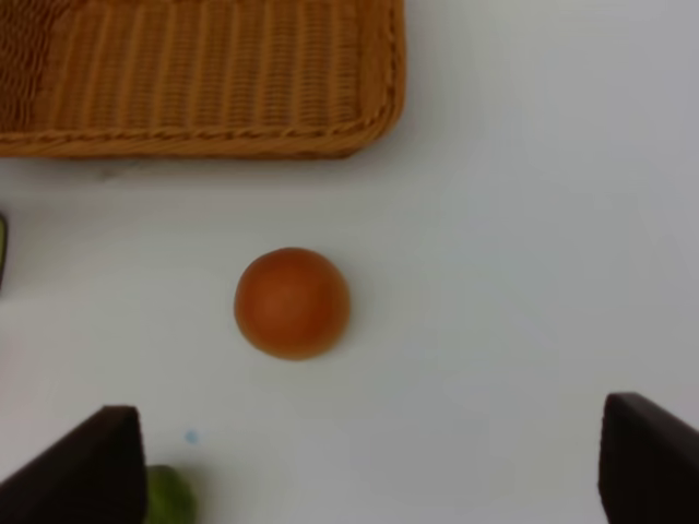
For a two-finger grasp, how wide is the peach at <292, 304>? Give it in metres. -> Approx. 0.07 metres.
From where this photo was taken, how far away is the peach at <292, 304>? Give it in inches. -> Approx. 14 inches.
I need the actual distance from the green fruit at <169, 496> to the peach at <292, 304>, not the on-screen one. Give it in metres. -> Approx. 0.12 metres.
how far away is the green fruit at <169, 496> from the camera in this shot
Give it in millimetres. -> Approx. 344 millimetres.
